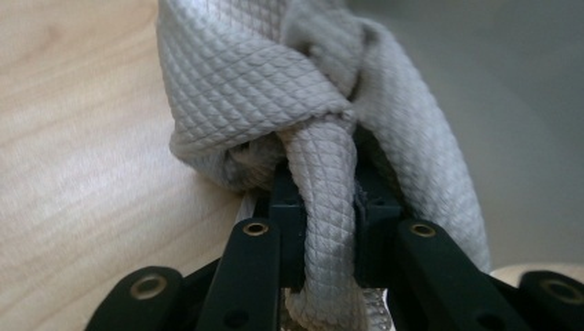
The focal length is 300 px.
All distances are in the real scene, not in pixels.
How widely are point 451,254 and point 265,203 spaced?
0.054 metres

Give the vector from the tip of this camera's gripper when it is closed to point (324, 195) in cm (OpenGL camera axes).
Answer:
(-0.1, 0.0, 3.4)

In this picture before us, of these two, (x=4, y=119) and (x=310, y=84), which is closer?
(x=310, y=84)

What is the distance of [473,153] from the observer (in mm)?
143

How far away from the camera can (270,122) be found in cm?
7.5

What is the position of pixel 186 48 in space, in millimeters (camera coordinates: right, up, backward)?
(-28, 31, -79)

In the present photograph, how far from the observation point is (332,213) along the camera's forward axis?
7.9 centimetres

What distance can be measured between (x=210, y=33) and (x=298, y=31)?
0.023 meters

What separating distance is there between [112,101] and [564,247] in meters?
0.207

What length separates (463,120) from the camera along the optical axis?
151mm

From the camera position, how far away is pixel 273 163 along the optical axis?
9.4 cm

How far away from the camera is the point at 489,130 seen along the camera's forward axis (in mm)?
152

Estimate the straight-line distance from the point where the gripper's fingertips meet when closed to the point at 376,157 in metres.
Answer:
0.029

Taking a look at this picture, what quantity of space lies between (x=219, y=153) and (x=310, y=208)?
0.109 feet

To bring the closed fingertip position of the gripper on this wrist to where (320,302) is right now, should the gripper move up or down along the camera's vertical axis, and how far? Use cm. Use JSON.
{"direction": "down", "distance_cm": 2.9}

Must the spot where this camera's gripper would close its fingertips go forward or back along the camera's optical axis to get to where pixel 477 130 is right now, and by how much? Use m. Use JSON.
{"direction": "forward", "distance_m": 0.037}

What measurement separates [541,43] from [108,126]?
0.241m

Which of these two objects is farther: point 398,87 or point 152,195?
point 152,195

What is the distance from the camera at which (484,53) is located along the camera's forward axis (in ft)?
0.556

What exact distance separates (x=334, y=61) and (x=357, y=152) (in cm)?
2.9

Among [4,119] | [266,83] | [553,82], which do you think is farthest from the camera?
[553,82]

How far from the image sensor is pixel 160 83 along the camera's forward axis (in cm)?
13.0

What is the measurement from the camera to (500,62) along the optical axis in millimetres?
170

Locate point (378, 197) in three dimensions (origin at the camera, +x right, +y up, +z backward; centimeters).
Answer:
(2.3, -0.8, -7.9)

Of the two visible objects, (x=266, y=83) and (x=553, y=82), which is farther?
(x=553, y=82)

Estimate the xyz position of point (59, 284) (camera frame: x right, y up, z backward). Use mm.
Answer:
(-81, -42, -104)

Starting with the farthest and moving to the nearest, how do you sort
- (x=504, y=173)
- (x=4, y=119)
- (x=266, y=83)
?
(x=504, y=173) → (x=4, y=119) → (x=266, y=83)
